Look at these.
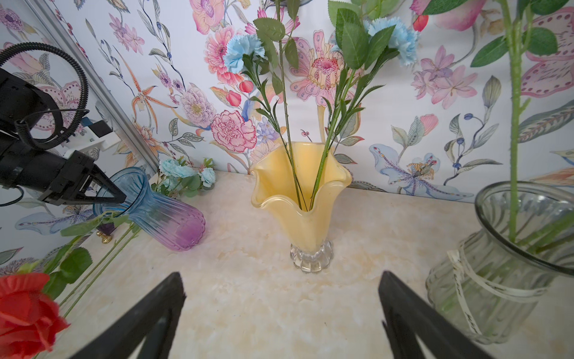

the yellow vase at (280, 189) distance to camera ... 349 millimetres.
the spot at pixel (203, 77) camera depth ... 498 millimetres.
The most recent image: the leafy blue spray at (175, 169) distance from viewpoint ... 616 millimetres.
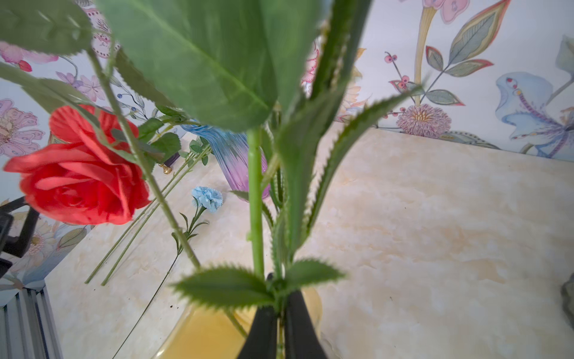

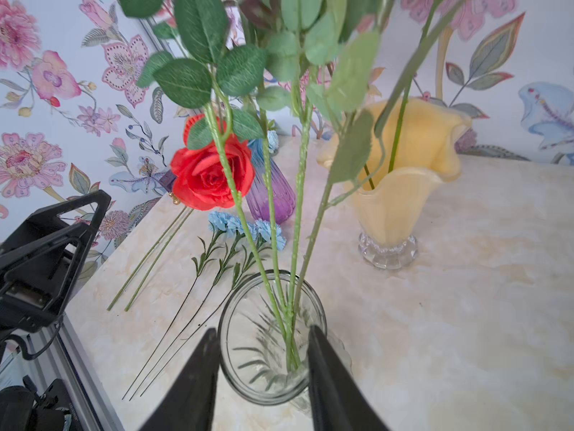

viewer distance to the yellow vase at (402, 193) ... 267 millimetres.
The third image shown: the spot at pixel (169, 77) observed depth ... 150 millimetres.
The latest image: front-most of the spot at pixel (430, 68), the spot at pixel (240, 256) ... The spot at pixel (430, 68).
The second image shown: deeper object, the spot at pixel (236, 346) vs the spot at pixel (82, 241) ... The spot at pixel (82, 241).
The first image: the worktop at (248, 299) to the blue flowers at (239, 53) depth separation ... 90 millimetres.
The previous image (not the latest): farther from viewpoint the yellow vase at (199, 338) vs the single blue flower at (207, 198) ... The single blue flower.
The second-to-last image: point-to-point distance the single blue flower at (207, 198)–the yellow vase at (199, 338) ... 335 millimetres.
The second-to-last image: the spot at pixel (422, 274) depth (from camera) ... 292 millimetres.
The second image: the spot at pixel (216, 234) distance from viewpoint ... 447 millimetres.
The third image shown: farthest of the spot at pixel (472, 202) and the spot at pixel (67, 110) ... The spot at pixel (67, 110).
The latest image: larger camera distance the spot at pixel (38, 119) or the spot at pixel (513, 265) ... The spot at pixel (38, 119).
